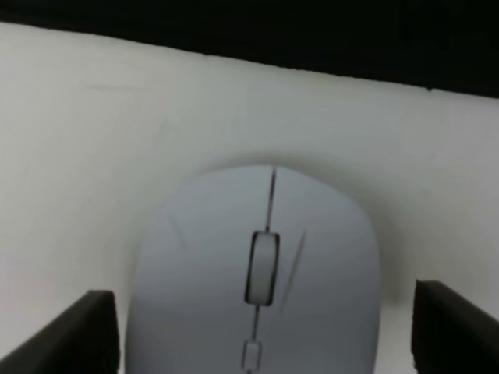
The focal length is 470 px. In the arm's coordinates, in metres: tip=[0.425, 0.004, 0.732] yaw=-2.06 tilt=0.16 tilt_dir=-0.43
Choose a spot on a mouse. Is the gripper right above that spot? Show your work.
Mouse: pixel (260, 273)
Going straight down, the gripper lands at: (266, 310)
Gap right in the picture ≈ -0.002 m
Gap up in the picture ≈ 0.012 m
Picture right, in the arm's axes = (cos(yaw), sin(yaw)) = (cos(-2.06), sin(-2.06)) = (-0.470, -0.883)
Picture up, in the arm's axes = (-sin(yaw), cos(yaw)) = (0.883, -0.470)
Move = gap right * picture right + gap up * picture up = -0.002 * (-0.470, -0.883) + 0.012 * (0.883, -0.470) = (0.012, -0.004) m
Target = tip + move = (0.425, 0.004) + (0.012, -0.004) = (0.437, 0.000) m
Length of the move = sqrt(0.012^2 + (-0.004)^2) = 0.013 m
Lined up (within 0.02 m)? 0.013 < 0.02, so yes
